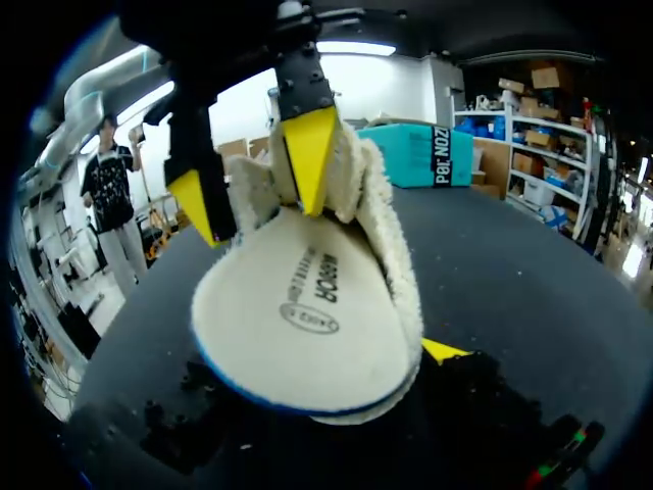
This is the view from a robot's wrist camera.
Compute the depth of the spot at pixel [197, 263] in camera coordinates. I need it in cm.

22

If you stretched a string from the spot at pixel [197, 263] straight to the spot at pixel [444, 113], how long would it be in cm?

421

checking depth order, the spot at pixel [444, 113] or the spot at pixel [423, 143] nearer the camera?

spot at pixel [423, 143]

